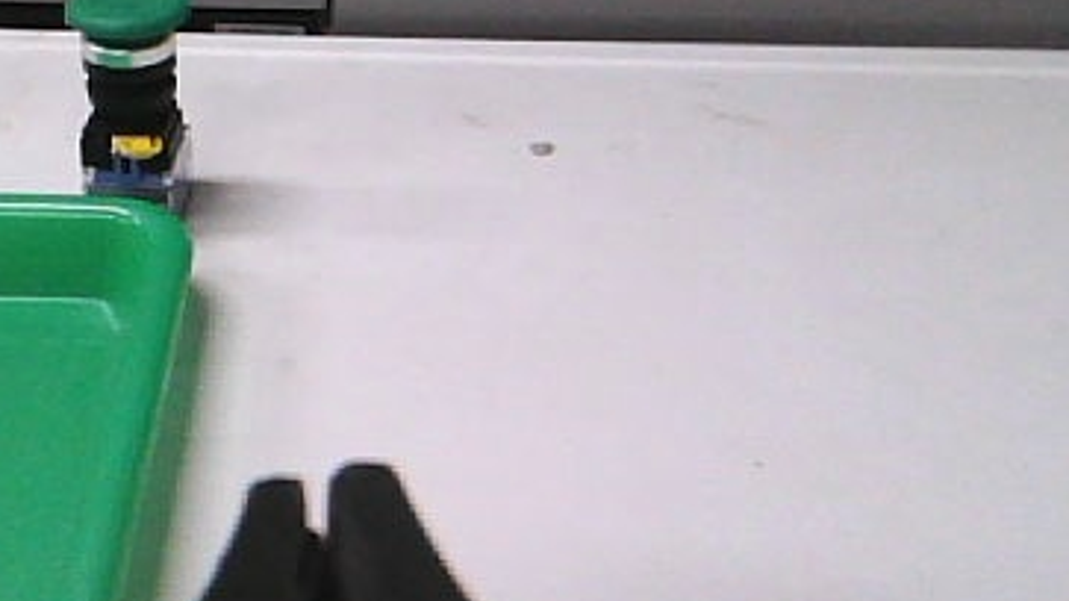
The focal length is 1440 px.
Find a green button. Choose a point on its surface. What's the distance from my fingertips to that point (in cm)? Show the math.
Where the fingertips would meet: at (340, 581), depth ≈ 11.7 cm
Green button: at (128, 7), depth ≈ 44.1 cm
Ahead = object depth - fingertip depth = 44.1 - 11.7 = 32.4 cm
Right of the fingertips ≈ -6.3 cm
Down from the fingertips ≈ -8.8 cm
Distance = √(ahead² + right² + down²) = √(32.4² + (-6.3)² + (-8.8)²) = 34.2 cm
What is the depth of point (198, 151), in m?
0.521
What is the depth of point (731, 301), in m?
0.436
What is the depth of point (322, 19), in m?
0.607
